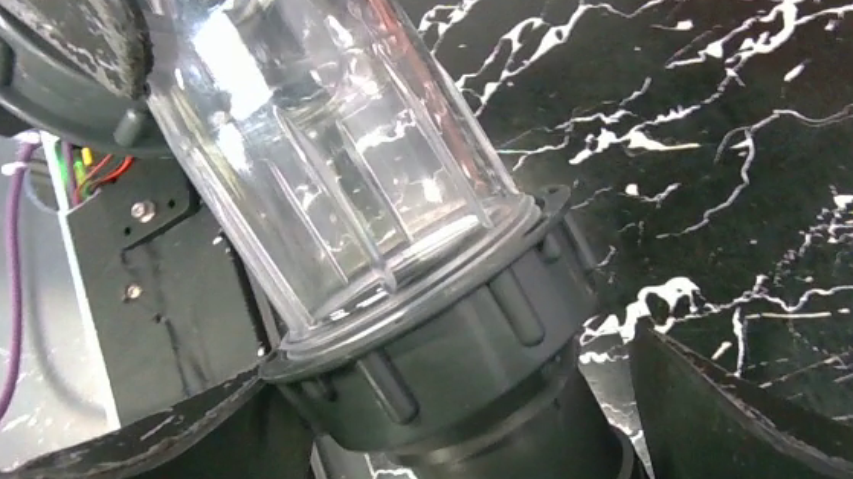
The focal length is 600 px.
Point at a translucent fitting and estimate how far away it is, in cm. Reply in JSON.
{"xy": [342, 160], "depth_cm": 9.0}
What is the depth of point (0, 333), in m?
0.437
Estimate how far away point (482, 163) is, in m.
0.099
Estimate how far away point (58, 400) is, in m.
0.415
